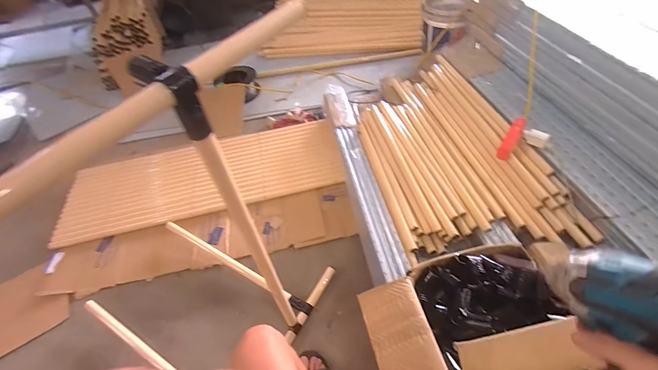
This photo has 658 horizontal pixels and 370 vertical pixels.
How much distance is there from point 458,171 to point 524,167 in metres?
0.20

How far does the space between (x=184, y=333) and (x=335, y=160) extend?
89.7 cm

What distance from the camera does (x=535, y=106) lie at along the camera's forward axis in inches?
46.44

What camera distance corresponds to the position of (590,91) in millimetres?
1019

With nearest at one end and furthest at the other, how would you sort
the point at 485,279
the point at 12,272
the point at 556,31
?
the point at 485,279, the point at 556,31, the point at 12,272

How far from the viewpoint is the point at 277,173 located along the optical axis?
1.40m

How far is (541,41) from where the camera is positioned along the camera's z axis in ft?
3.56

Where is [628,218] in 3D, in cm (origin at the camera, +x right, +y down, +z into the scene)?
(79.7, 9.0, 85.3)

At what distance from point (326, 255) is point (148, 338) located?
0.67m

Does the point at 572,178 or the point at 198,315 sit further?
the point at 198,315

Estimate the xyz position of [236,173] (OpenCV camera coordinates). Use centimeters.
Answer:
(-37.8, -4.7, 130.4)

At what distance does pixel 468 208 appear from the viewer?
3.230ft

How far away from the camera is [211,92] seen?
1.56 m

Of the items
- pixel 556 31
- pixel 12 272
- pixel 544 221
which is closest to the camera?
pixel 544 221

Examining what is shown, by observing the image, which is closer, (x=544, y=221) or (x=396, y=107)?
(x=544, y=221)

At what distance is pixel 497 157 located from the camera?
105.6cm

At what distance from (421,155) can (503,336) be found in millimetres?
694

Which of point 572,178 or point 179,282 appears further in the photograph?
point 179,282

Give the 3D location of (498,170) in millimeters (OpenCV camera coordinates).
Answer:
(566, -47, 1068)

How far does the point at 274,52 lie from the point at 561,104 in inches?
57.32

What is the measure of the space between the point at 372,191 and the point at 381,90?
692mm

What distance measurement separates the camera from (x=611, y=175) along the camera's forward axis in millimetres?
945

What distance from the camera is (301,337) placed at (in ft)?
3.17
